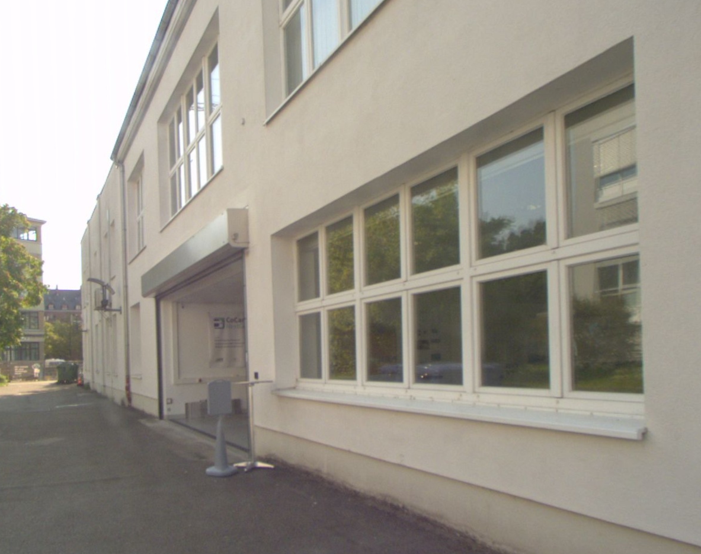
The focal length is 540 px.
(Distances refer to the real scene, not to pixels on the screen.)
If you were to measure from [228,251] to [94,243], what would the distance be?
20.7 m

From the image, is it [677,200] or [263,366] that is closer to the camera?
[677,200]

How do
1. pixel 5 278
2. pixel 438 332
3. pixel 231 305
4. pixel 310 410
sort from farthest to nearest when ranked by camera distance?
pixel 5 278 > pixel 231 305 > pixel 438 332 > pixel 310 410

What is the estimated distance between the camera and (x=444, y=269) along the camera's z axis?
32.3 ft

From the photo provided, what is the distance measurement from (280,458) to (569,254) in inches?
178

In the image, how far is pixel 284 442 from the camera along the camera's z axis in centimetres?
672

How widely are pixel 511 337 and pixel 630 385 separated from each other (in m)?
6.71

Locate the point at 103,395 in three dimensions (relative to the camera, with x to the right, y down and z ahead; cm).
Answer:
(-1079, 501, 2143)

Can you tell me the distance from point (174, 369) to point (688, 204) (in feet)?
40.0

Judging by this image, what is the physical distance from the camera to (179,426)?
12412 millimetres

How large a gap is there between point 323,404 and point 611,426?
11.3 ft

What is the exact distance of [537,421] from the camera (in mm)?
4027

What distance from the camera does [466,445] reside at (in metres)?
4.08

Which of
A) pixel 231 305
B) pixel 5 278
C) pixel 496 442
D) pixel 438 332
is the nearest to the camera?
pixel 496 442

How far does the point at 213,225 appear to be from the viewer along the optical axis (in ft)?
30.7

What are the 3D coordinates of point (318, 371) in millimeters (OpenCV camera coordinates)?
(-537, 1403, 8020)

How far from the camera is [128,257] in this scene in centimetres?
1706

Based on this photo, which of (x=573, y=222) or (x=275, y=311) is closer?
(x=573, y=222)

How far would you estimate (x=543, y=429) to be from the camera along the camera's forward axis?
13.1 ft

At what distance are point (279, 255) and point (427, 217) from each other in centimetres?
242

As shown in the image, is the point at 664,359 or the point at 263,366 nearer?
the point at 664,359

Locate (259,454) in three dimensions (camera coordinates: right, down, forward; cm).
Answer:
(-134, 255, 747)

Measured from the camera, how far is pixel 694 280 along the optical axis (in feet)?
9.80
